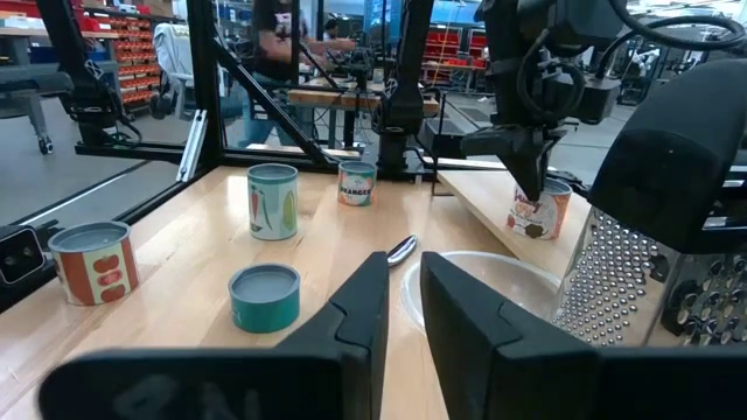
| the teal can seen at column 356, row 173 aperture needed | 5.9cm |
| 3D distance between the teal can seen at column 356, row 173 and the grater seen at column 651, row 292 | 46.3cm |
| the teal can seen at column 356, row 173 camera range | 59.7cm |
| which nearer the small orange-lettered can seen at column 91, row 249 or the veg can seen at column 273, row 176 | the small orange-lettered can |
